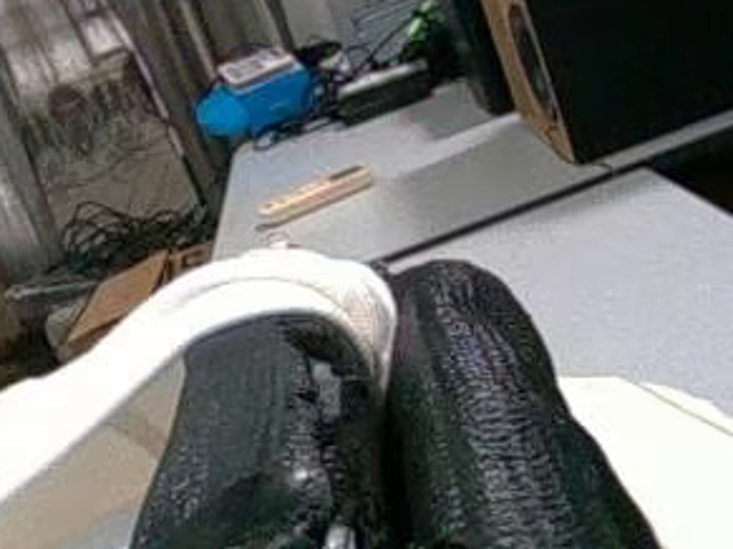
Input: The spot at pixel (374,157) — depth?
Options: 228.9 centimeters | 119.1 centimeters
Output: 119.1 centimeters
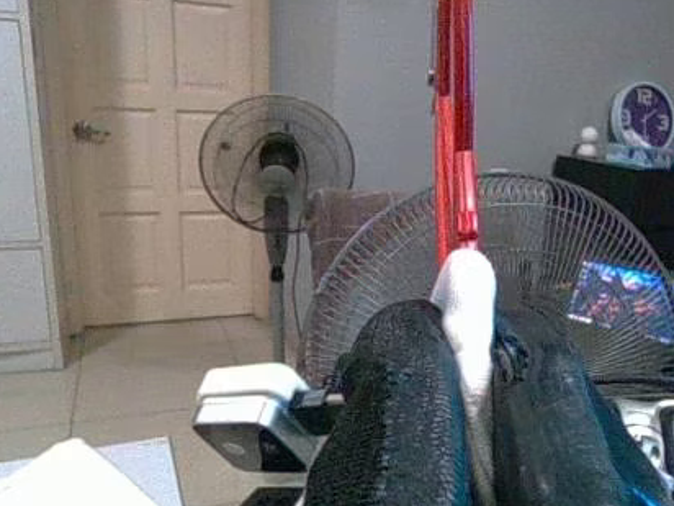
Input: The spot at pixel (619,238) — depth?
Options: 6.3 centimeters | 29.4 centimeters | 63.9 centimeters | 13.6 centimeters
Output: 63.9 centimeters
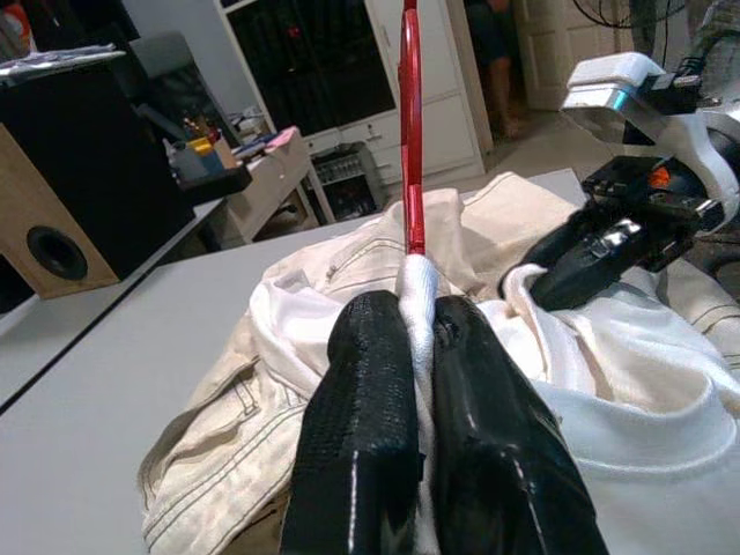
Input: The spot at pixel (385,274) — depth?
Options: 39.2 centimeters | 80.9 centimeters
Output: 39.2 centimeters
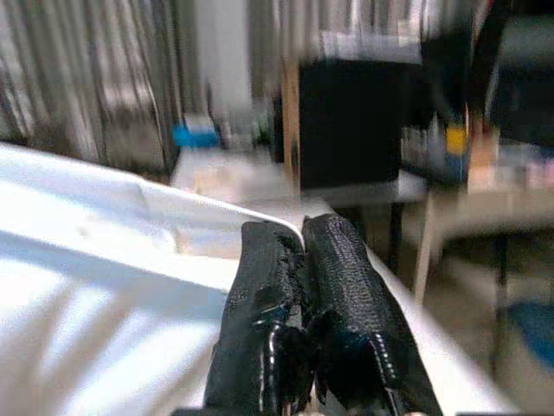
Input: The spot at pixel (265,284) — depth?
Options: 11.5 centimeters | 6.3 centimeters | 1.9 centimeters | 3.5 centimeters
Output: 6.3 centimeters
